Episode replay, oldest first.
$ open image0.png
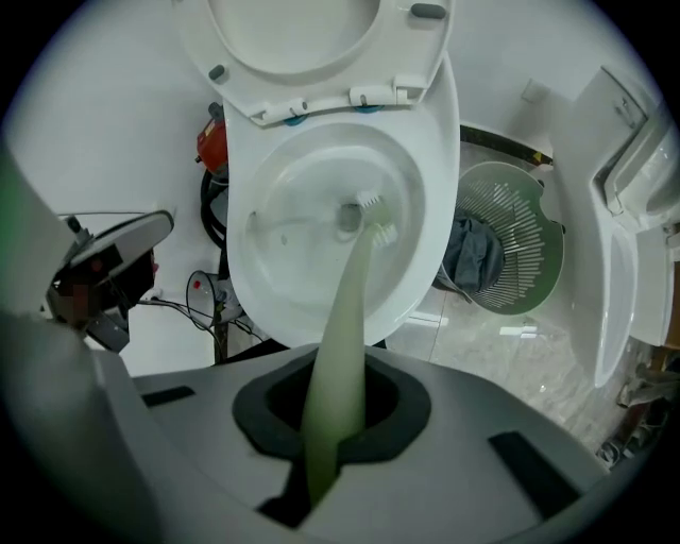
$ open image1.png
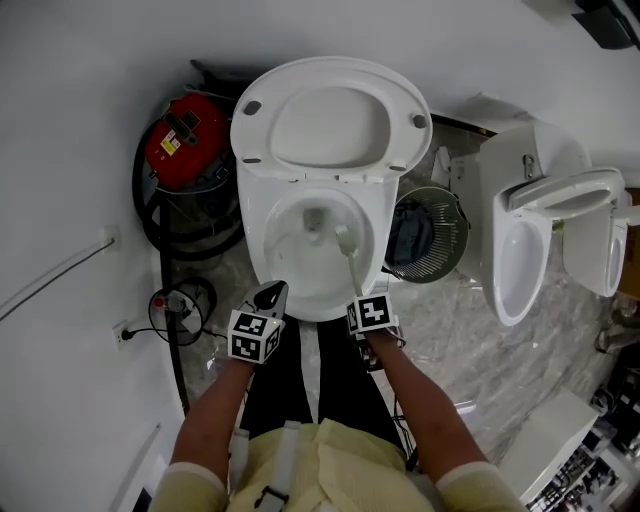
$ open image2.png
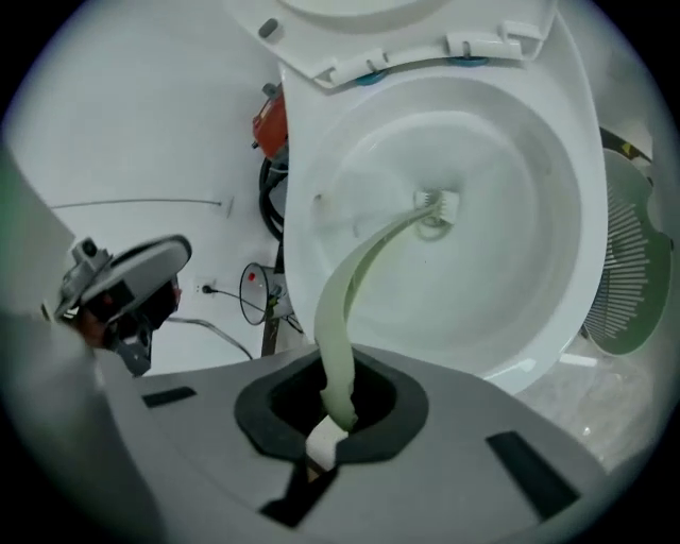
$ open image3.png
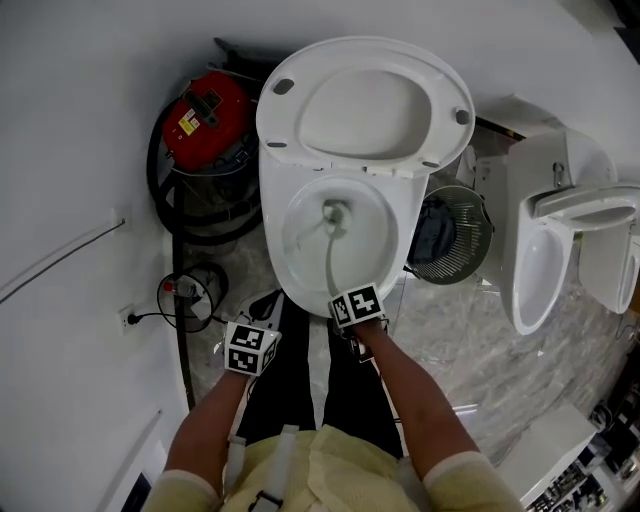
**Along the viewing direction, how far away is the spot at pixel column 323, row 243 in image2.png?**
258 millimeters

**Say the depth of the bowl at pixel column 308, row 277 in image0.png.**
341 millimeters

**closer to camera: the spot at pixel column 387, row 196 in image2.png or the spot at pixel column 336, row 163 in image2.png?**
the spot at pixel column 336, row 163 in image2.png

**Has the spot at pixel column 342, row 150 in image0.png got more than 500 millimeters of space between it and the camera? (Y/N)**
N

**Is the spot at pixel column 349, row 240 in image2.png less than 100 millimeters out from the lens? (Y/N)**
N

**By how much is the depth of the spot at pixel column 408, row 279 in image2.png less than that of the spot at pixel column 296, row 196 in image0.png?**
105 millimeters

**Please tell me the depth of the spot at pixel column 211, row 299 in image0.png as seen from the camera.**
613 millimeters

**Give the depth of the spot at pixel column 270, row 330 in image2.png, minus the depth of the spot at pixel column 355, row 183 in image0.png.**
467 millimeters

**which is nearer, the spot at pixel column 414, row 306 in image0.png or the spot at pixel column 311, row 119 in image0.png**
the spot at pixel column 414, row 306 in image0.png

